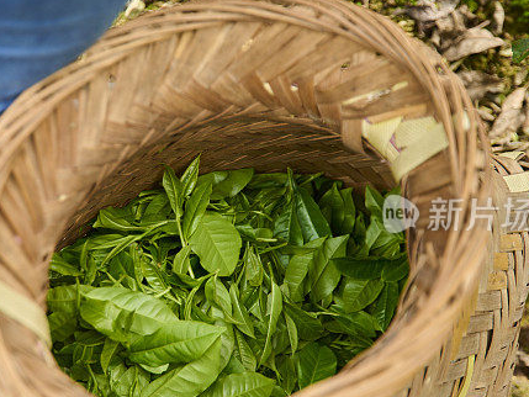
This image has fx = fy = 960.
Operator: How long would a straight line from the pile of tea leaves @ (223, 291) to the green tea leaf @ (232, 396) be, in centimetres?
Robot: 8.5
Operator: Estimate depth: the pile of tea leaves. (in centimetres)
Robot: 74.8
